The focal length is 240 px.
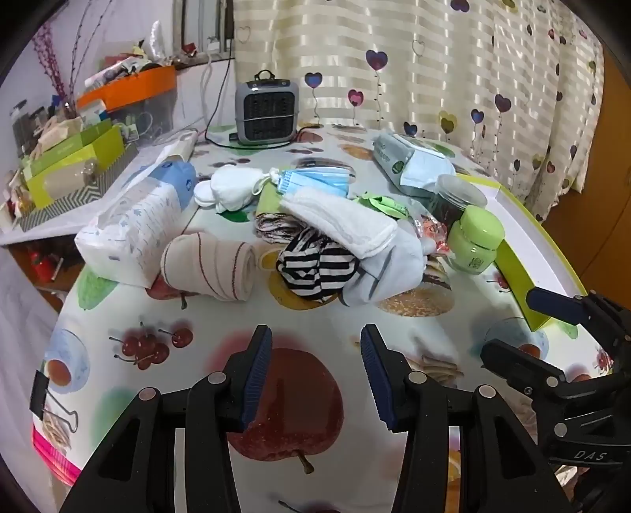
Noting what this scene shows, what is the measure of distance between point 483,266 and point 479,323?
0.206 feet

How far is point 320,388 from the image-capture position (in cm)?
14.9

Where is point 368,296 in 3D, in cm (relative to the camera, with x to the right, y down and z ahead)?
(4.0, 2.1, 17.7)

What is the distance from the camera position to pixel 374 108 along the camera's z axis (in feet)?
1.866

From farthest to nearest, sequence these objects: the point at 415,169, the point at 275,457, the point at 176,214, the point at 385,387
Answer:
the point at 415,169, the point at 176,214, the point at 275,457, the point at 385,387

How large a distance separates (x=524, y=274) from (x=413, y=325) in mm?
154

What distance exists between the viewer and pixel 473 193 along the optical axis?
0.237 meters

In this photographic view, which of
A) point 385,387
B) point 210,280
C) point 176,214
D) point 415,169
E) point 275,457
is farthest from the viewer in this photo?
point 415,169

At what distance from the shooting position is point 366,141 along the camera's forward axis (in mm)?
486

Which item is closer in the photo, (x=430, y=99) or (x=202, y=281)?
(x=202, y=281)

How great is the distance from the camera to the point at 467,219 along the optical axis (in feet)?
0.657

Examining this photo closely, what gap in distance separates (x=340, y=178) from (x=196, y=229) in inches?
6.79

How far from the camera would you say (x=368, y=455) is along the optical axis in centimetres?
11.7

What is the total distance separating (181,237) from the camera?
174 millimetres

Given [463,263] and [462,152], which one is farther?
[462,152]

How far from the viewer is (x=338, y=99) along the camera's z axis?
52.7cm

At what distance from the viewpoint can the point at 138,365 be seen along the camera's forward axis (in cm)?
14.2

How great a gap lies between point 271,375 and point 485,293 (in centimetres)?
22.4

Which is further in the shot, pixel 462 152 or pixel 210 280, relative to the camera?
pixel 462 152

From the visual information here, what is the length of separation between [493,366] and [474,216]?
15.7cm

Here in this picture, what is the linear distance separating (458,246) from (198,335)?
0.252 meters

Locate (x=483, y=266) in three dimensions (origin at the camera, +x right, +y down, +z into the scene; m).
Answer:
(0.176, -0.002, 0.210)

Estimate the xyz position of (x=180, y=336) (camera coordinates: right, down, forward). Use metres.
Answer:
(-0.106, 0.053, 0.165)
